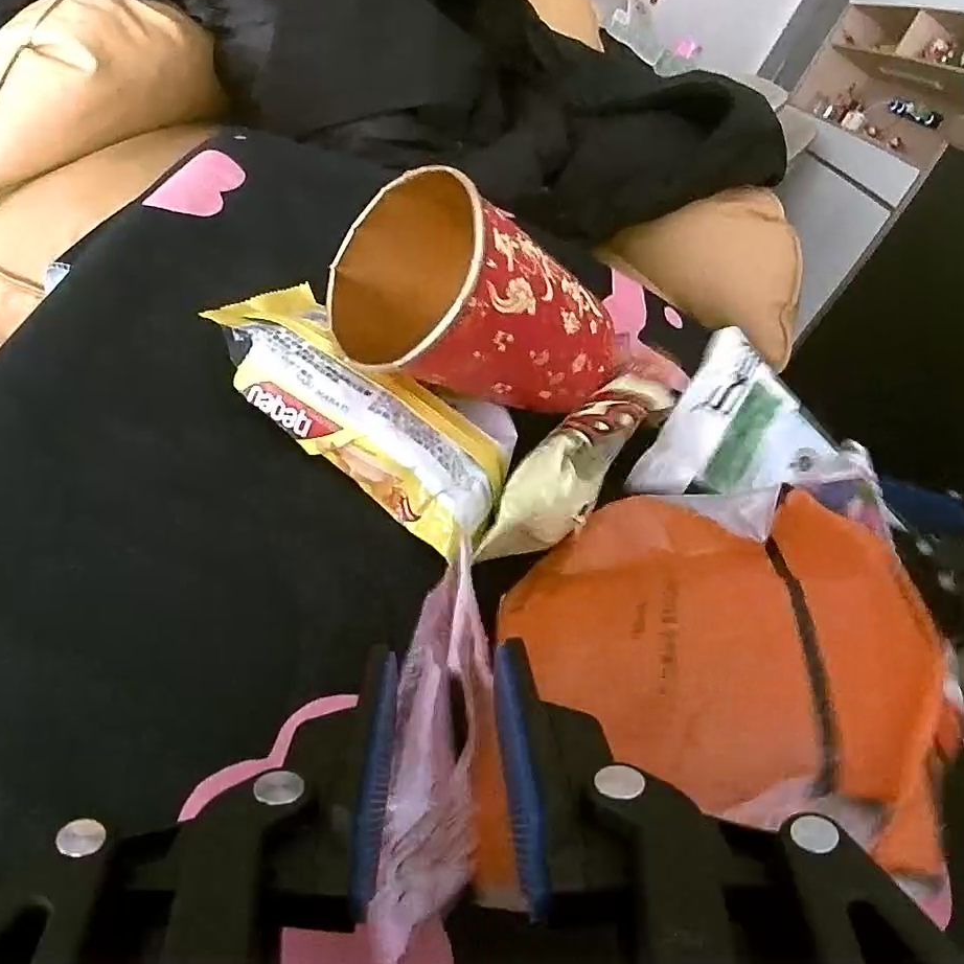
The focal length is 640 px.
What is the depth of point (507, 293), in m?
0.171
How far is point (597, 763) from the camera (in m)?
0.084
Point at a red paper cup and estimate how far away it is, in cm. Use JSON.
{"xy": [479, 305], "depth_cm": 16.6}
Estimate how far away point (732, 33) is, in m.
2.885
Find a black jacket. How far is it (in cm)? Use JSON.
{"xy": [448, 32], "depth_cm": 39.6}
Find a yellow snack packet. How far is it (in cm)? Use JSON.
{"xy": [365, 431], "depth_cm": 18.8}
